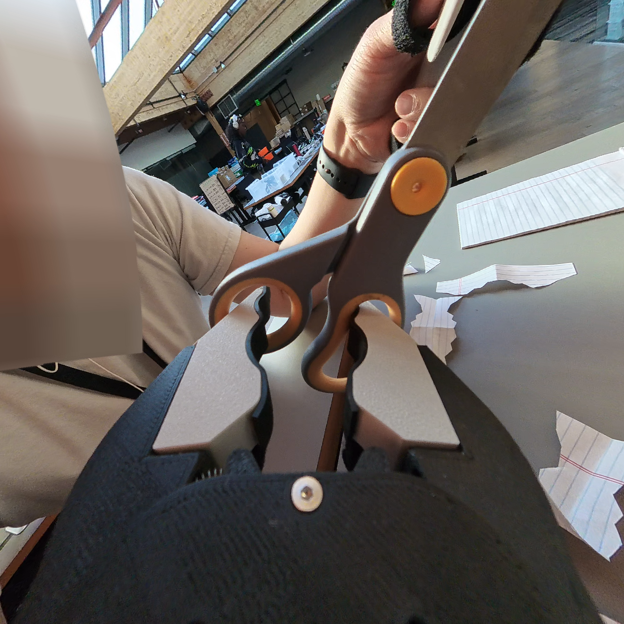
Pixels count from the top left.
From the lens, pixel (343, 201) is about 271 mm away.
The image puts pixel (117, 67) at a depth of 4655 mm.
The depth at pixel (576, 513) is 149 mm.
Seen from the camera, pixel (328, 373) lies at a depth of 313 mm.
